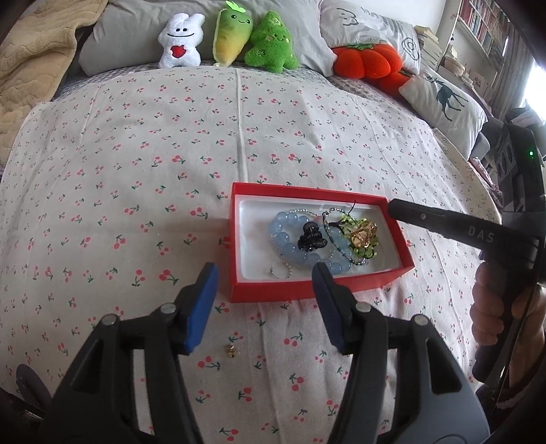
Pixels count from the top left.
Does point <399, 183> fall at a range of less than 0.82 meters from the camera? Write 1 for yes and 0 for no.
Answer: 1
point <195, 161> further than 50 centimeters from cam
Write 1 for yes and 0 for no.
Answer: 0
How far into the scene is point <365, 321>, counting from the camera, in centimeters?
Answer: Point <365, 321> sits about 6.6 centimeters away.
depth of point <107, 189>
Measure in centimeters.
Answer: 20.8 centimeters, roughly.
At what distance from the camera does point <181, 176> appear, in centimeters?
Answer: It's about 23.7 centimeters away.
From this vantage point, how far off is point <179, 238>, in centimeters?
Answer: I'd say 19.3 centimeters.
